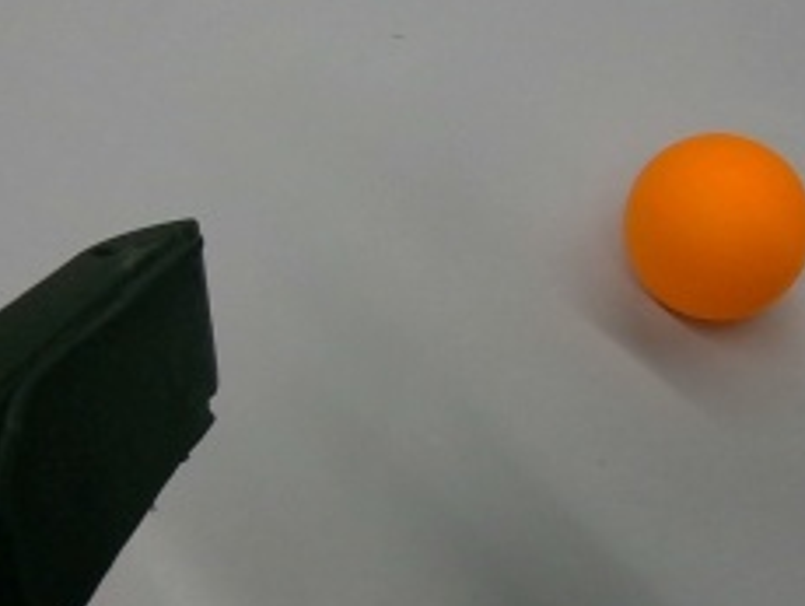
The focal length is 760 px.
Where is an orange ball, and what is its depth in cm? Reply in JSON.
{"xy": [719, 222], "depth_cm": 15.1}
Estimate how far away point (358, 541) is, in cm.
14.6
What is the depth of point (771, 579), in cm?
14.6
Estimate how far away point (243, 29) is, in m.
0.22
